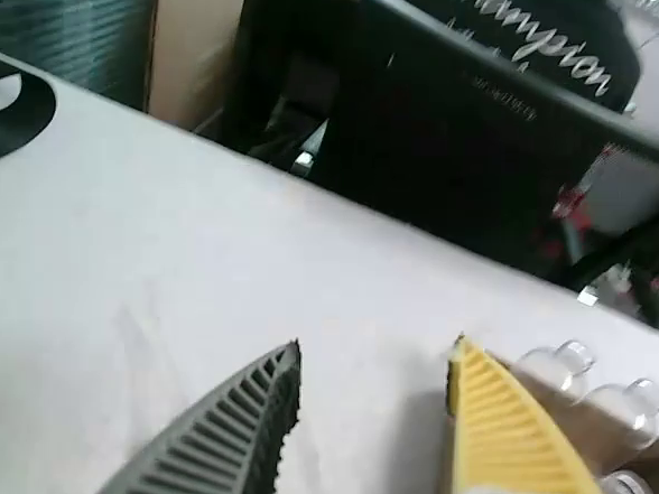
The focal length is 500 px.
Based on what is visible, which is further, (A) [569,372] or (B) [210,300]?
(B) [210,300]

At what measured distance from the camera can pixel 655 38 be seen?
1.753m

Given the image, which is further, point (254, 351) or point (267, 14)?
point (267, 14)

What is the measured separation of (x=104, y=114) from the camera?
491 millimetres

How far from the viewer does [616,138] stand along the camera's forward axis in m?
0.460

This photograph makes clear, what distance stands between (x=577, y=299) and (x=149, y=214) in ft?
1.416

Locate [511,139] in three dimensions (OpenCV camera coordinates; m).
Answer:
(0.197, -0.116, 0.544)

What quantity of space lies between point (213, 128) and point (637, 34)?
150.9cm

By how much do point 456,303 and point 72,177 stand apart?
1.135 feet

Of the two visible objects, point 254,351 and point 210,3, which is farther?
point 210,3

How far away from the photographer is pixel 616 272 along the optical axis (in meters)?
2.081

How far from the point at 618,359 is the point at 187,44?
1054 millimetres

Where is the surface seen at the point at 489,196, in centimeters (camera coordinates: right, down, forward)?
(20.1, -6.3, 63.1)

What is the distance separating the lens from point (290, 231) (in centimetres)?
45.7

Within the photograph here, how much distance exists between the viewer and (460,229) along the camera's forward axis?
69.3 cm

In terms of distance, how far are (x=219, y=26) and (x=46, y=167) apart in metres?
0.977

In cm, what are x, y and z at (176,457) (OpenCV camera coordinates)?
(-2.6, 3.5, 8.6)

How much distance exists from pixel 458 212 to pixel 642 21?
1593mm

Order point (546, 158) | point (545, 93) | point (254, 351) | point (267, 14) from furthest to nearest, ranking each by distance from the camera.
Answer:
point (267, 14), point (546, 158), point (545, 93), point (254, 351)

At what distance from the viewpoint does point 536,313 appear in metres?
0.489

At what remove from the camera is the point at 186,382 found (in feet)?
1.050

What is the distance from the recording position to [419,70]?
0.531 metres

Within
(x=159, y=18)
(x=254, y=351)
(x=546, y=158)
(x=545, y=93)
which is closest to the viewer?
(x=254, y=351)
